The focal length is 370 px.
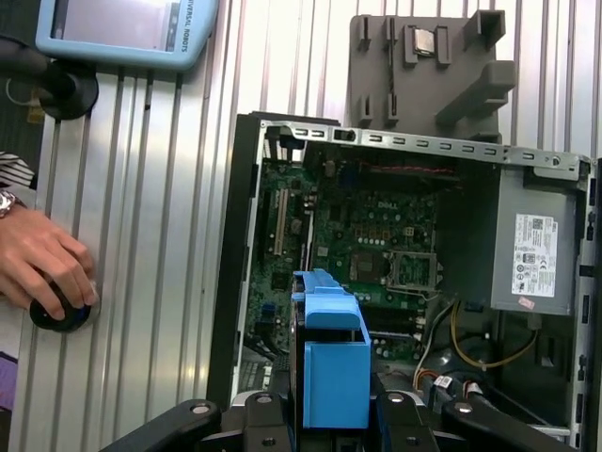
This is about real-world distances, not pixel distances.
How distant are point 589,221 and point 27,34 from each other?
180.9cm

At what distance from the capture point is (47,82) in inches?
18.21

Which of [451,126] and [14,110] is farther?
[14,110]

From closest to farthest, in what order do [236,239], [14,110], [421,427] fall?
[421,427] → [236,239] → [14,110]

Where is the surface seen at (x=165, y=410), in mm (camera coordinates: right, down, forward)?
(-178, 239, 493)

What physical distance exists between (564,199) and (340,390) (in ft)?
1.182

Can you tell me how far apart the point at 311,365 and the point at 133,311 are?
0.453 metres

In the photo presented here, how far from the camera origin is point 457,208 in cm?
44.8

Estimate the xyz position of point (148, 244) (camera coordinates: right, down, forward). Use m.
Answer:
(-0.205, 0.019, 0.506)

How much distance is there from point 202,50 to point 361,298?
1.339ft

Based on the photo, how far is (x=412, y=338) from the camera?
0.483 meters

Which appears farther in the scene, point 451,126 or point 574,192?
point 451,126

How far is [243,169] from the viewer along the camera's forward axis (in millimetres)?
338

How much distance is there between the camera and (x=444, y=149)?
0.346 m

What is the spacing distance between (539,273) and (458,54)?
337 millimetres

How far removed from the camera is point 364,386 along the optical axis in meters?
0.115

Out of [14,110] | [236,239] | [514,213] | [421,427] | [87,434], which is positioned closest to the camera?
[421,427]

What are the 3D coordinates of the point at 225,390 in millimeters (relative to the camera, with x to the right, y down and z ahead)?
(-65, 141, 327)

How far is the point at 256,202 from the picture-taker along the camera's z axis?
343 millimetres

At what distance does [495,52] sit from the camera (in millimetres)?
530

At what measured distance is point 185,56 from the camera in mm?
483

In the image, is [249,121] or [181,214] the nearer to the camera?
[249,121]

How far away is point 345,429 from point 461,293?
345 mm
